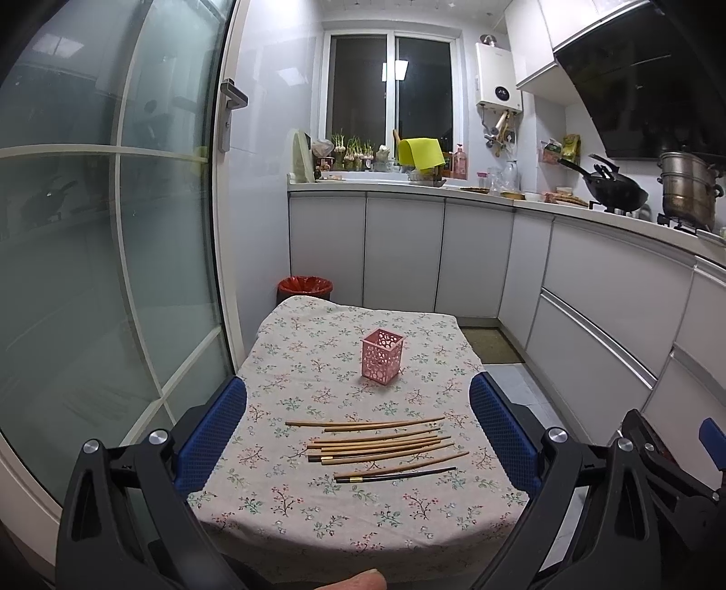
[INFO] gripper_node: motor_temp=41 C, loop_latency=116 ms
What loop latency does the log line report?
The log line reports a loop latency of 116 ms.
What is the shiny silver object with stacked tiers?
It is a metal steamer pot sitting on the stove.
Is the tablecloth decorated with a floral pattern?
Yes, it is.
Compute the depth difference, the holder at (382, 350) minus the chopsticks at (380, 449). Use centimetres.
15.5 cm
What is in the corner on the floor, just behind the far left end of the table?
A trash bin with a red liner
